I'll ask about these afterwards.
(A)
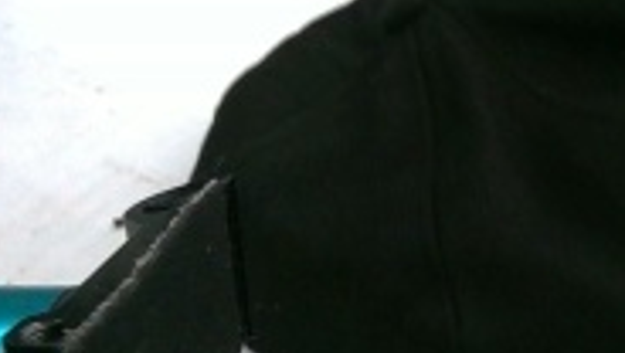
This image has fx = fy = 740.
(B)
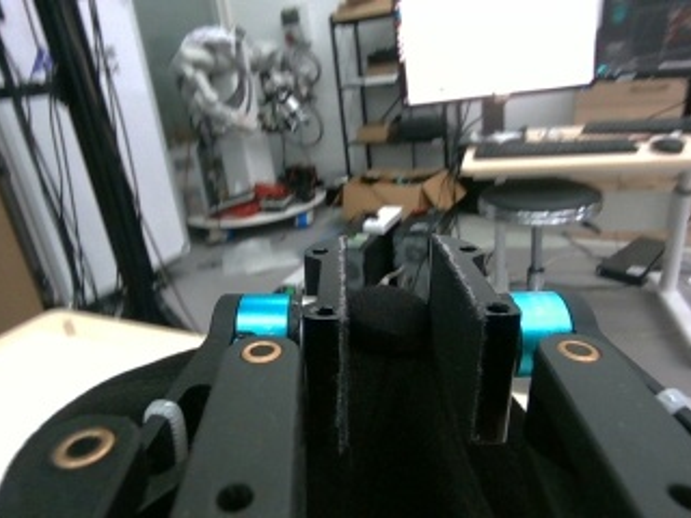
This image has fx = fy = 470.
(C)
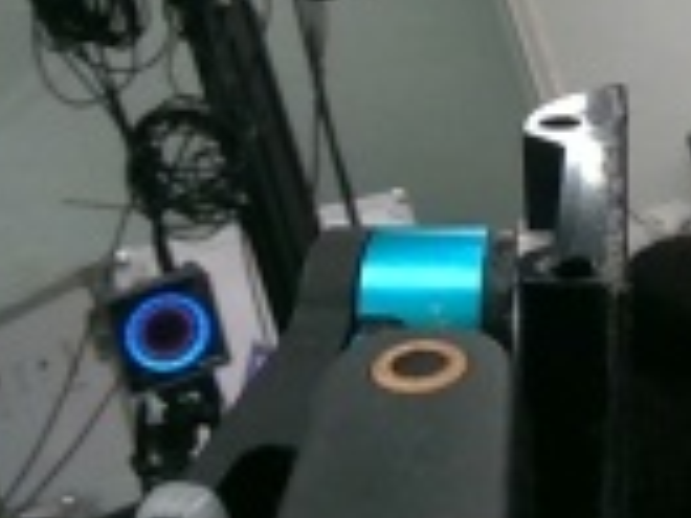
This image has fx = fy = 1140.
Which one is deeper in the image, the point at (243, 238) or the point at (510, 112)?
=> the point at (510, 112)
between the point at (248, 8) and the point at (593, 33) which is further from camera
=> the point at (593, 33)
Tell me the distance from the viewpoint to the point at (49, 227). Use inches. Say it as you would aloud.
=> one hundred six inches
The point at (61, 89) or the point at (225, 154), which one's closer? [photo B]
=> the point at (61, 89)
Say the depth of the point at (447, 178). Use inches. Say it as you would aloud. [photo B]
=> one hundred inches
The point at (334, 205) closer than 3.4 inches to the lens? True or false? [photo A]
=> false
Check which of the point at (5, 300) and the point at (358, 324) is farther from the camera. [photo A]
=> the point at (358, 324)
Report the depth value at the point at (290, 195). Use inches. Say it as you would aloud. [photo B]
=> one hundred nineteen inches
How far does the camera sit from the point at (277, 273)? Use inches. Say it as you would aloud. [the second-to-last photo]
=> ninety inches
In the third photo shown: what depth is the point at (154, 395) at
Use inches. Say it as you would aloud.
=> fifty-nine inches
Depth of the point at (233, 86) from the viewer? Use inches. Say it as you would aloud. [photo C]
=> sixty-two inches
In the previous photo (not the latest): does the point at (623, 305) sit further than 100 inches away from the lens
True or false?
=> false
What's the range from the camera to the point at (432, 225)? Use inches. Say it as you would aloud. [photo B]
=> sixty-nine inches
